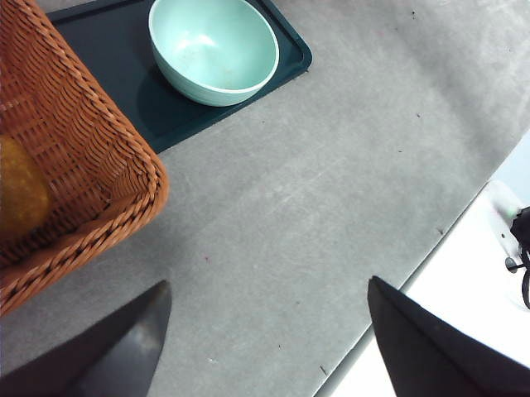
From the tips of the fingers, how far forward along the approach axis is the wicker basket near (108,179)?
Looks like 17.9 cm.
What would it take, sideways and vertically, for the arm to point at the teal bowl near (216,50)?
5.9 cm left and 7.9 cm up to line up with the teal bowl near (216,50).
How far left/right must the TCP travel to sit in line with the wicker basket near (108,179)?
13.0 cm left to line up with the wicker basket near (108,179).
